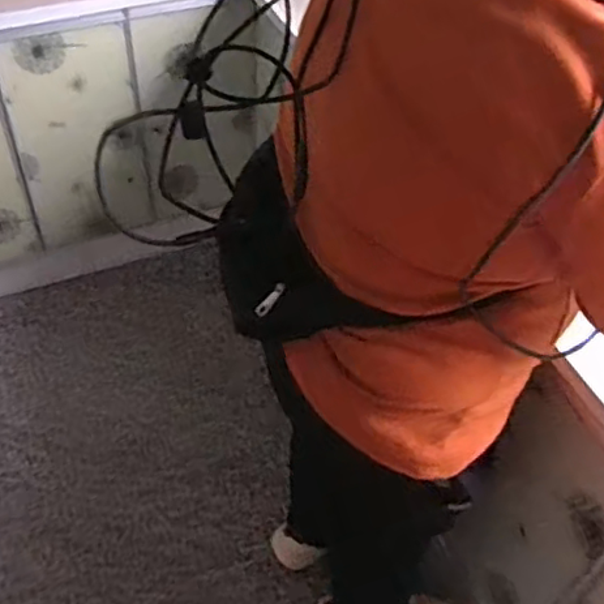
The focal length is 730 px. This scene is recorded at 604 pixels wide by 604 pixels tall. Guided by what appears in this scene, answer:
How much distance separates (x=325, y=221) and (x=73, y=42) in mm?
1009

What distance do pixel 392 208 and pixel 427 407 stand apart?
22.0 centimetres

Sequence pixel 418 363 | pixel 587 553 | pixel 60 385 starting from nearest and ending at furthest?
pixel 418 363, pixel 587 553, pixel 60 385

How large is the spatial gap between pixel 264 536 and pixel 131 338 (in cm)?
60.5

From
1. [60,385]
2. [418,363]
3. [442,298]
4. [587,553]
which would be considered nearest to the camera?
[442,298]

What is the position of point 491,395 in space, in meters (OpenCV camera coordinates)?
(0.177, 0.085, 0.714)

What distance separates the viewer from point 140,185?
5.707 feet

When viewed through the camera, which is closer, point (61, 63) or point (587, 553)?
point (587, 553)

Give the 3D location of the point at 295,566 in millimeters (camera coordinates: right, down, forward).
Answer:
(-15, 490, 1452)

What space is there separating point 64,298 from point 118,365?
0.774 feet

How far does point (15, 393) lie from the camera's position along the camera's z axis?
172.5 centimetres

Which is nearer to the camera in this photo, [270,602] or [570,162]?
[570,162]

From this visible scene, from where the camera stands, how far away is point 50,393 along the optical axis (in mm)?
1738

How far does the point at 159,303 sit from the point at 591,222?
1.47 m

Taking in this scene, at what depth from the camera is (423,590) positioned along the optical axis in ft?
4.48

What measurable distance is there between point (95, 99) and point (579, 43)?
1264mm

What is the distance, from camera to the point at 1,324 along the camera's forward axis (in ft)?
5.93

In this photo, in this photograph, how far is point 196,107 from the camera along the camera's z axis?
0.61 metres

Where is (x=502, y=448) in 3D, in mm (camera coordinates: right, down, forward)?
(270, 192, 1039)

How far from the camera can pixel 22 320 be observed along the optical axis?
1.82m

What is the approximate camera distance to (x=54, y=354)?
1787mm

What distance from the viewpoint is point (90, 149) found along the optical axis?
1.60 metres

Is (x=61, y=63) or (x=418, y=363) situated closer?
(x=418, y=363)
